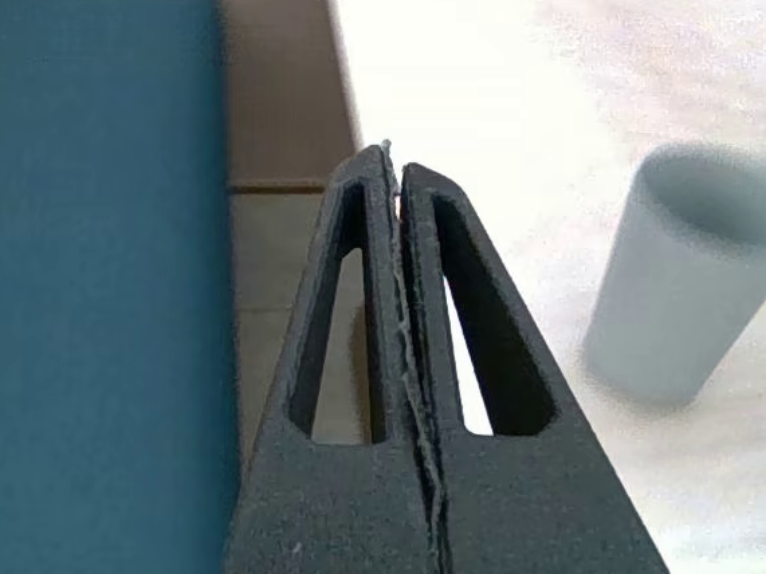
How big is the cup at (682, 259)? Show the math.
True size ≈ 13.1 cm
Endpoints: (597, 377), (757, 158)
Size in the image = sqrt((757 - 597)^2 + (377 - 158)^2) = 271 px
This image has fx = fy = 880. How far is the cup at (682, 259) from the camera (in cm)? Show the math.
Depth = focal length * true size / size in the image = 880 * 13.1 / 271 = 42.5 cm
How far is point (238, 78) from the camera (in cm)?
167.8
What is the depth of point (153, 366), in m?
0.846
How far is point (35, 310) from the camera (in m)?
0.891
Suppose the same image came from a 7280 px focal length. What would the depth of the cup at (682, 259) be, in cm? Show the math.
Depth = focal length * true size / size in the image = 7280 * 13.1 / 271 = 351.9 cm
